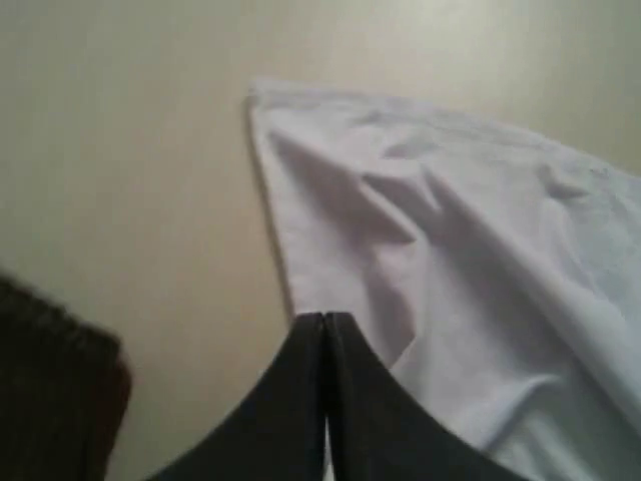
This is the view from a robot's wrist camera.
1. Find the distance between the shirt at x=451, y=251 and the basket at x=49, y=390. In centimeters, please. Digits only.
25.2
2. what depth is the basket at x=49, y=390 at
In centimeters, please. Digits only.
27.3
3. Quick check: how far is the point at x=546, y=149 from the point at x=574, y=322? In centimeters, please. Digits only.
12.8
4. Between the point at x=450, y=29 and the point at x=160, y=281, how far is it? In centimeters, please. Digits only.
30.2
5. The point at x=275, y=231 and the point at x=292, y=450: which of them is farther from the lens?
point at x=275, y=231
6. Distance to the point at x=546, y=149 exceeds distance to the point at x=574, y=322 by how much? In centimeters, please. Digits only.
5.9
